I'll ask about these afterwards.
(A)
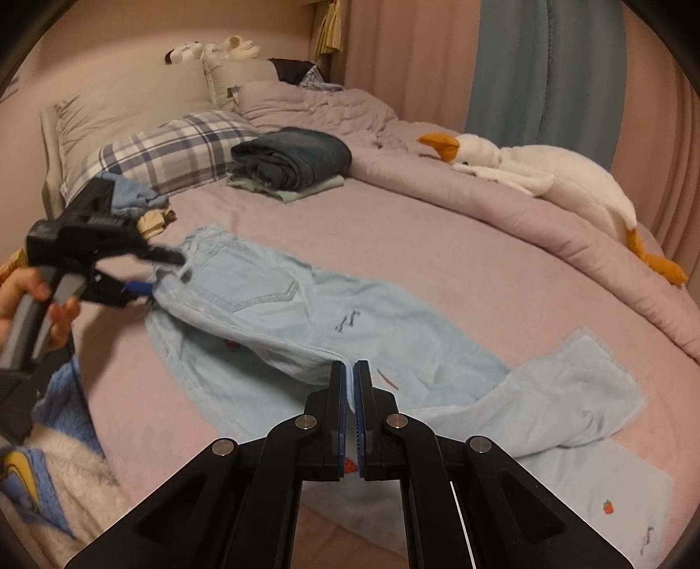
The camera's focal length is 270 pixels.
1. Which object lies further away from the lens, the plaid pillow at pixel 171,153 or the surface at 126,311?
That would be the plaid pillow at pixel 171,153.
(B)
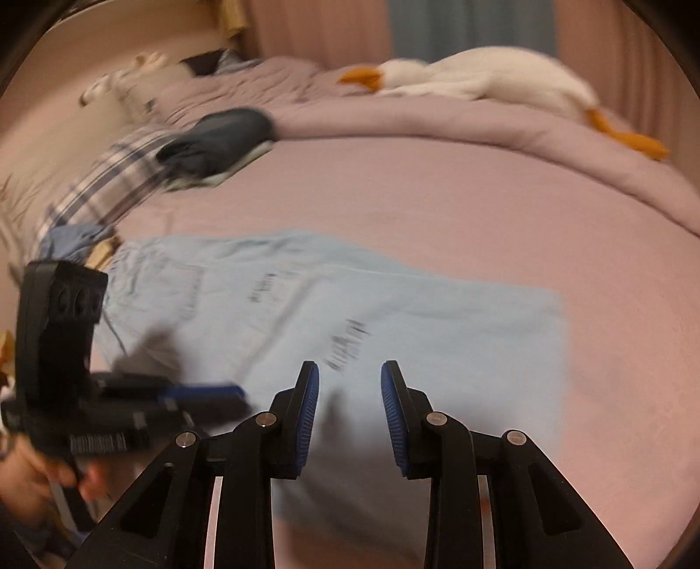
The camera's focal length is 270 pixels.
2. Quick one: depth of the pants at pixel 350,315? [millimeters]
Approximately 208mm.
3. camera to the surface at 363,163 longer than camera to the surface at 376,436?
yes
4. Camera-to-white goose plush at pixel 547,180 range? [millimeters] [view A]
Around 485mm.
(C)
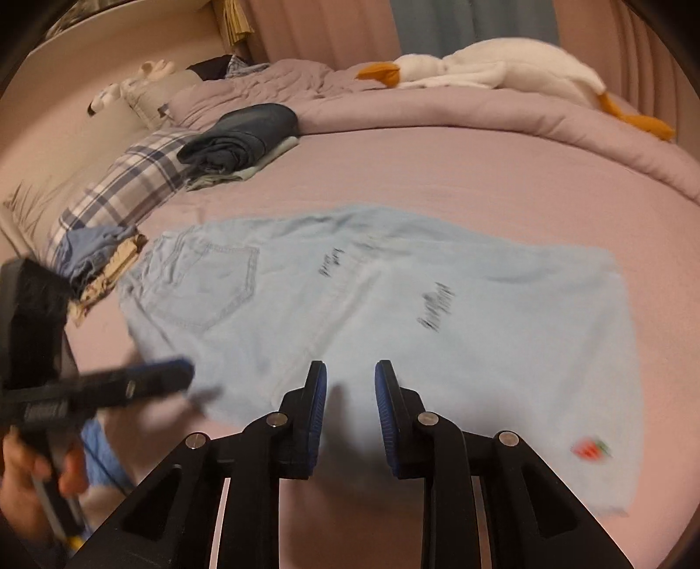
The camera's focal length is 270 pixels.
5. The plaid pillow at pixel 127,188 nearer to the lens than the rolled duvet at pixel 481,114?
no
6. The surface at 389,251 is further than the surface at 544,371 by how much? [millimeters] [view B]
My estimate is 98mm.
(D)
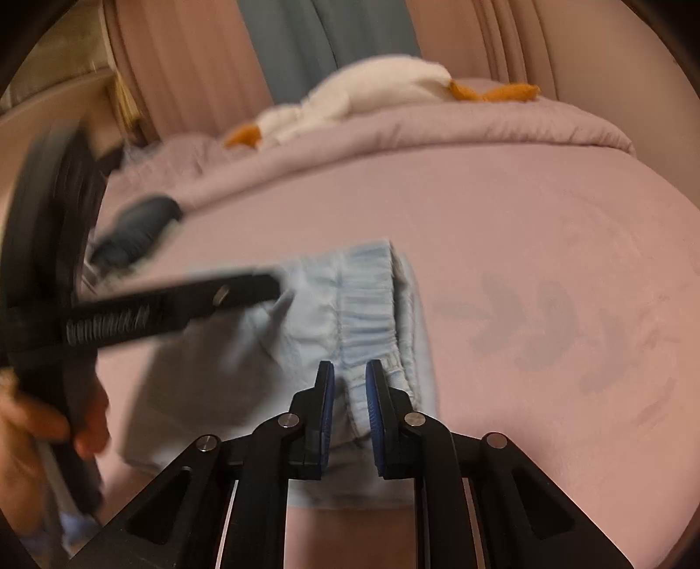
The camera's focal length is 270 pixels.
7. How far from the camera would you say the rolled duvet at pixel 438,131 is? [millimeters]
It's 429mm away.
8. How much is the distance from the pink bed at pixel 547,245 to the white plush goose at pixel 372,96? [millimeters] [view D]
It's about 580mm.
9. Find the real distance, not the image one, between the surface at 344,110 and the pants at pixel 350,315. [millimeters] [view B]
It's about 472mm.
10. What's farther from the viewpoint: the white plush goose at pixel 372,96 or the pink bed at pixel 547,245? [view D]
The white plush goose is farther.
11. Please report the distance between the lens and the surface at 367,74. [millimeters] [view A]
About 1138mm from the camera.
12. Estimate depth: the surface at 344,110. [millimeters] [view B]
That's 459mm.
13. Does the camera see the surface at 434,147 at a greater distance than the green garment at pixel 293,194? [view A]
yes
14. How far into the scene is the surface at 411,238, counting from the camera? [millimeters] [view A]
It's 410mm away.
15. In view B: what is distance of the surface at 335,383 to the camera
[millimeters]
Looks like 177mm.
